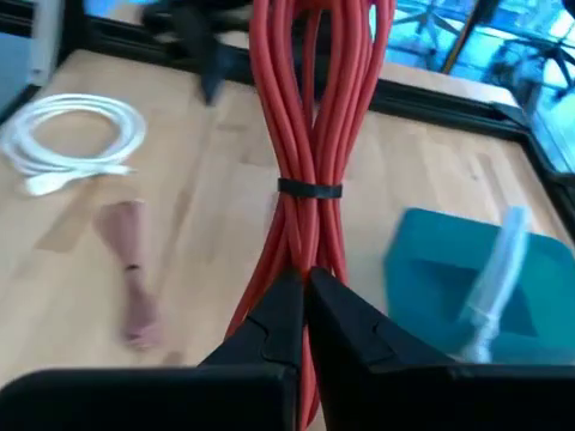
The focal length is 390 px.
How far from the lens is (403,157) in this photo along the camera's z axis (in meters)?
0.574

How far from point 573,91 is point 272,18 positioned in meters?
3.880

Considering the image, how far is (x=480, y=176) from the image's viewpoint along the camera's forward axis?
587mm

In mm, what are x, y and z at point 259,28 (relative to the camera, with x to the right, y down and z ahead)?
(-7, -48, 99)

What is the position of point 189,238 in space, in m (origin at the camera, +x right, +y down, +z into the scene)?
(-0.101, 0.024, 0.398)

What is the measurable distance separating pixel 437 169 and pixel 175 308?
42.2cm

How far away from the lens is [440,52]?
2.941 metres

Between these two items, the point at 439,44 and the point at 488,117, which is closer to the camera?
the point at 488,117

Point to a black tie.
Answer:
(310, 188)

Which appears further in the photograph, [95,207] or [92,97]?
[92,97]

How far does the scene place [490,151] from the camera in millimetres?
637

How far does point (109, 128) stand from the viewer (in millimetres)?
474

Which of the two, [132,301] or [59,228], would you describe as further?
[59,228]

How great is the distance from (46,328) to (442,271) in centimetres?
39.9

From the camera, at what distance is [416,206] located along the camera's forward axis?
1.675 ft

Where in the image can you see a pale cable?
[491, 281]

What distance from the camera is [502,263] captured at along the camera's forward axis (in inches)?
12.22

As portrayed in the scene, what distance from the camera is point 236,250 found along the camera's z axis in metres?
0.402

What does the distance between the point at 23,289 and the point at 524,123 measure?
0.764 metres
